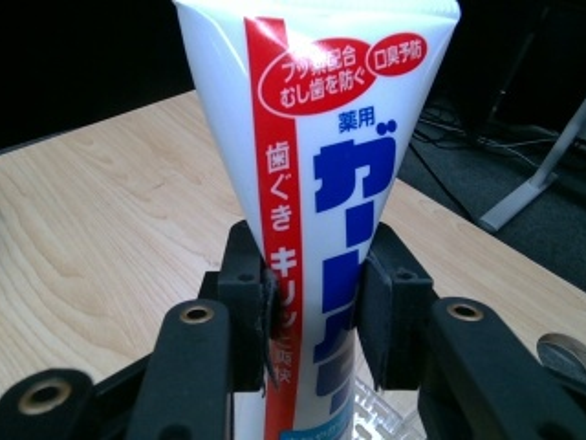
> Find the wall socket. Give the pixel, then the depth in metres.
I can't answer that: there isn't a wall socket in the photo.
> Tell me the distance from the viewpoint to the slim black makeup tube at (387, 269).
I don't see a slim black makeup tube.
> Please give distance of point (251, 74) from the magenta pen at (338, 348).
I can't spot any magenta pen.
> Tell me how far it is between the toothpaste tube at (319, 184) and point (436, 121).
1.951 m
